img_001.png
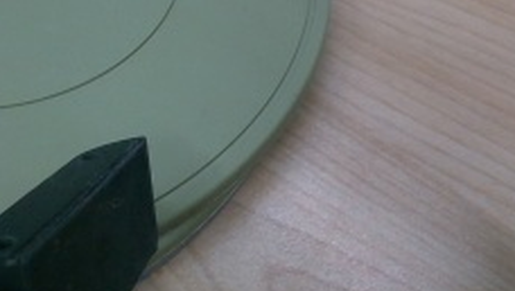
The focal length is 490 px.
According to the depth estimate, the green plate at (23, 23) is 0.11 metres from the camera.
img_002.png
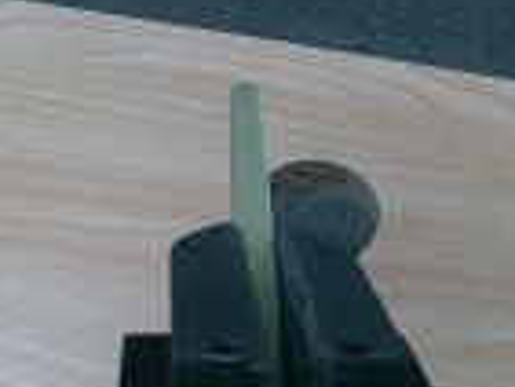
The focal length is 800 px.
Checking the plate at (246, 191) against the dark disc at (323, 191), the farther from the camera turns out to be the dark disc.
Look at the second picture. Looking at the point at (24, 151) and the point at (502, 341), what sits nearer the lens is the point at (502, 341).
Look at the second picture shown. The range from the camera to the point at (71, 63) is 0.36 metres.
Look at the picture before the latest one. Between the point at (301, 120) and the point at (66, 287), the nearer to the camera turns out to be the point at (66, 287).
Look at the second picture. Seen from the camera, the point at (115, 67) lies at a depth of 0.36 metres.
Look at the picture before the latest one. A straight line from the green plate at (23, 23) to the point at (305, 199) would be 0.07 metres long.
